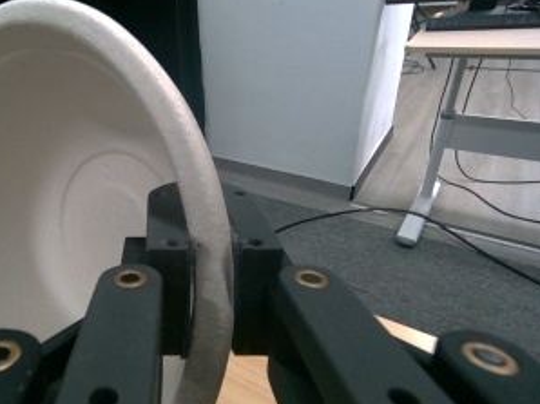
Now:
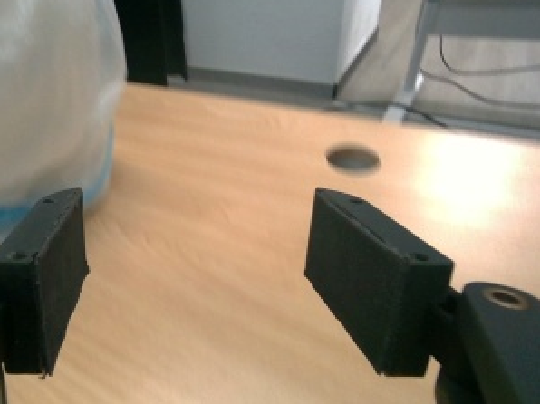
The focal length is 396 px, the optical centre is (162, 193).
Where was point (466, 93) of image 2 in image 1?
[484, 203]
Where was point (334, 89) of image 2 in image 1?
[351, 191]
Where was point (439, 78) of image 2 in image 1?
[456, 185]
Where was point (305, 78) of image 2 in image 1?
[322, 178]
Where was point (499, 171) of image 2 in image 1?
out of view
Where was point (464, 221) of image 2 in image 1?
out of view
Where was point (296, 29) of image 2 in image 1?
[314, 133]
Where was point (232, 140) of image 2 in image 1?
hidden
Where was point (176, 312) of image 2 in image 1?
out of view
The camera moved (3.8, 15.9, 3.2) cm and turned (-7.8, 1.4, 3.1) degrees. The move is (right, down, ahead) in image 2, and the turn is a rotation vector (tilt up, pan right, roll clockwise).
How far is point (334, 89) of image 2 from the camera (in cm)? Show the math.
Same point in image 1: (351, 191)
Lens distortion: small
With the camera's turn undone = (351, 191) rotated by (7.8, -1.4, -3.1) degrees = (340, 127)
Disparity in y = 127 - 89 = 38 px
Pixels from centre = 127 - 193 = -66 px
Depth = (focal length * move down - pixels from centre * move ahead) / disparity = (396 * 15.9 - (-66) * 3.2) / 38 = (6296.4 - (-211.2)) / 38 = 6507.6 / 38 = 171.3 cm
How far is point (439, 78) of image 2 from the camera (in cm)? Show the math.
Same point in image 1: (456, 185)
Lens distortion: small
With the camera's turn undone = (456, 185) rotated by (7.8, -1.4, -3.1) degrees = (443, 116)
Disparity in y = 116 - 78 = 38 px
Pixels from centre = 116 - 193 = -77 px
Depth = (focal length * move down - pixels from centre * move ahead) / disparity = (396 * 15.9 - (-77) * 3.2) / 38 = (6296.4 - (-246.4)) / 38 = 6542.8 / 38 = 172.2 cm
